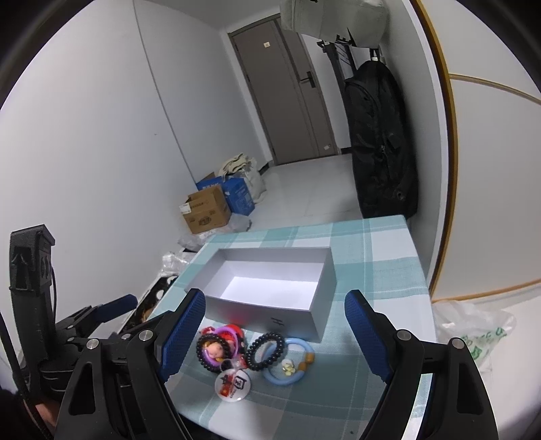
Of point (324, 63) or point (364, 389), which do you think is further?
point (324, 63)

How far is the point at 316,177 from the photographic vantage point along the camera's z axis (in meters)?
1.860

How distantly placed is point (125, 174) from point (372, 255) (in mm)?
1223

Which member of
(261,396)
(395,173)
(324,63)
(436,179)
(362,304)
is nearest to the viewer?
(362,304)

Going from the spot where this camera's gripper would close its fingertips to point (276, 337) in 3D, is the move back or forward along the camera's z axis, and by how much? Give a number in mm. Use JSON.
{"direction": "forward", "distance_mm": 87}

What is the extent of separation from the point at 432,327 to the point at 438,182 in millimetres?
276

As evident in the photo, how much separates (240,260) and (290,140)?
2418mm

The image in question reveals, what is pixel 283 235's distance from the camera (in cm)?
42.7

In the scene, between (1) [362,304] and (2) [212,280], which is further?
(2) [212,280]

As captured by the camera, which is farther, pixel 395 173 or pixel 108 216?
pixel 108 216

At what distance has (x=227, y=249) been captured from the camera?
0.331 m

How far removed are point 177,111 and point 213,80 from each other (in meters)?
0.727

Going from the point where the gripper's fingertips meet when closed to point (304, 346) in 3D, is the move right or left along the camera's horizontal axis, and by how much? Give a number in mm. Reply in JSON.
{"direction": "right", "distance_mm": 30}

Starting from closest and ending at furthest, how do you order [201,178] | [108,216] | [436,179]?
[436,179] < [108,216] < [201,178]

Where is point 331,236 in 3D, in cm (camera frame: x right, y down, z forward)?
(10.2, 0.3, 37.2)

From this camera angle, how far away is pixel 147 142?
3.389 feet

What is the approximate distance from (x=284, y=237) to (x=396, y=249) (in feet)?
0.718

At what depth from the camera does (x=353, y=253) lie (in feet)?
1.026

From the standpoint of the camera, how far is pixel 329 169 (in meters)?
1.957

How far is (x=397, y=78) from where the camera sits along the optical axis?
33.5 centimetres

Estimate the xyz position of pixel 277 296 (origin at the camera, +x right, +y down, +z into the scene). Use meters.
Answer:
(0.003, 0.088, 0.290)

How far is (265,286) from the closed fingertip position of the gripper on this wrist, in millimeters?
192

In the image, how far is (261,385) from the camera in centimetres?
18.0

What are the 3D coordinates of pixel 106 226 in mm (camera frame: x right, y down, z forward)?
(-871, -41, 812)

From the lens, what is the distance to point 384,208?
0.474 metres

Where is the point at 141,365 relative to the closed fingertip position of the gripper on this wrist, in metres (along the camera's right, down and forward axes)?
(-0.047, 0.008, -0.080)

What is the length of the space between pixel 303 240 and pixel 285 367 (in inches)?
9.67
